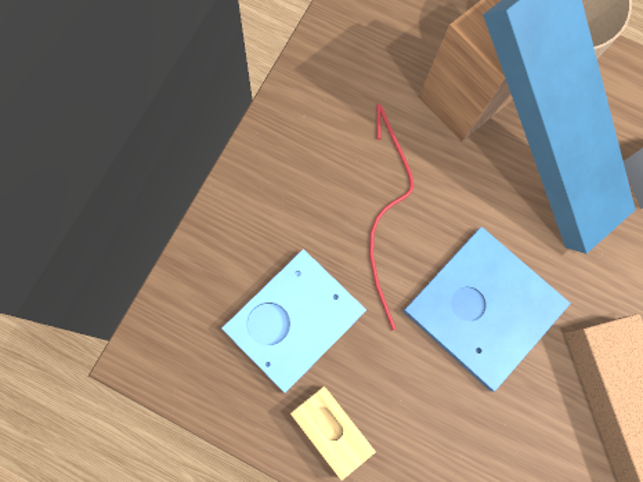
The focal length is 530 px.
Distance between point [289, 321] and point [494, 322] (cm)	19.8
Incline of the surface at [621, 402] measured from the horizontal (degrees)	0
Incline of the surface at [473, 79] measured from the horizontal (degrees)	90
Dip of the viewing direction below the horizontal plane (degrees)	74
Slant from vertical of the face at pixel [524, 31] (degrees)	53
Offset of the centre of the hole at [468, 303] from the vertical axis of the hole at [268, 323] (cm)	19.5
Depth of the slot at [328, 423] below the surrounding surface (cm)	0.9
